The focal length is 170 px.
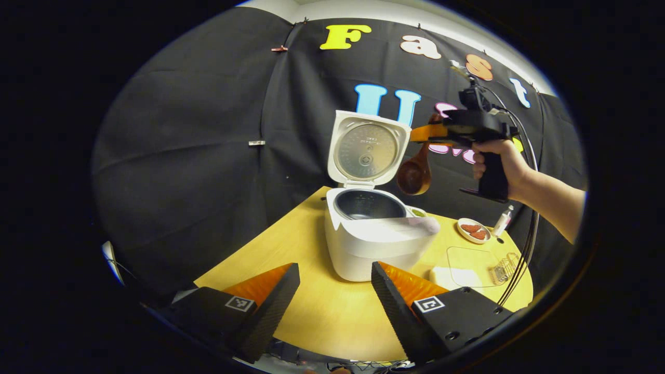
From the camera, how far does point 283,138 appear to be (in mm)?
841

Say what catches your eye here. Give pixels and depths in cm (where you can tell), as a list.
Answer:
- clear flat tray [470, 259]
- small plate [471, 230]: 56.9 cm
- white cooker [376, 244]: 26.9 cm
- dark inner pot [369, 204]: 55.0 cm
- little white bottle [503, 221]
- round wooden counter [317, 311]: 26.0 cm

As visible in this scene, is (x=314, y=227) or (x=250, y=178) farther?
(x=250, y=178)

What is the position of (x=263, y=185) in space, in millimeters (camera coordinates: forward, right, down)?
(937, -422, -42)

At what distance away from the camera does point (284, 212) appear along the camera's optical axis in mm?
1018

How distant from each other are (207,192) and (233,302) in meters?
0.786

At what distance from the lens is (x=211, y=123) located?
0.528 metres

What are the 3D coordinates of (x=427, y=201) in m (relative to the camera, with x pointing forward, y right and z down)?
(0.770, 0.491, 0.062)

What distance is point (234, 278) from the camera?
300 mm

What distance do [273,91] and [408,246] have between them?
3.270ft

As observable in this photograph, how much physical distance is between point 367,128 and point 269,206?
2.649 feet

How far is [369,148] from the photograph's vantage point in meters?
0.480

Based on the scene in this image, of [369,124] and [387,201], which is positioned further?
[387,201]

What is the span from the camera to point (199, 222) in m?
0.606

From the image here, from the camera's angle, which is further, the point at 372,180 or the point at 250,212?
the point at 250,212

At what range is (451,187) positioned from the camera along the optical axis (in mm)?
703

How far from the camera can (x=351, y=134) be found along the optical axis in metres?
0.444

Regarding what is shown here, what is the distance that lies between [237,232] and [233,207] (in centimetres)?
19.5
